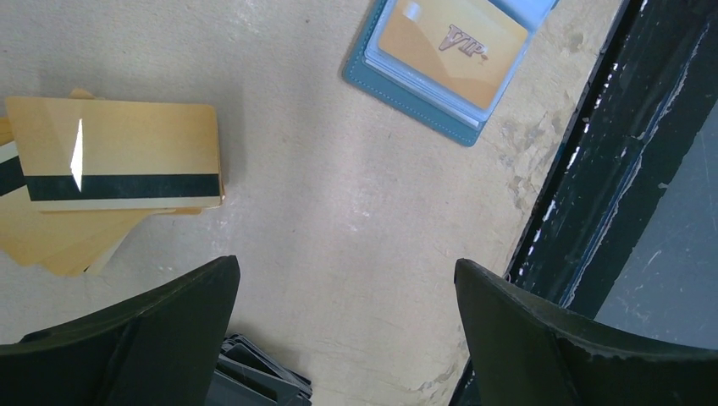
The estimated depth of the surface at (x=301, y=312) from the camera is two hundred sixty-nine millimetres.
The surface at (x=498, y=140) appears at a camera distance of two hundred sixty-three millimetres.
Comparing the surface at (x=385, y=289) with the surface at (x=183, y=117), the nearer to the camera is the surface at (x=183, y=117).
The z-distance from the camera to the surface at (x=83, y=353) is sixty-five millimetres.
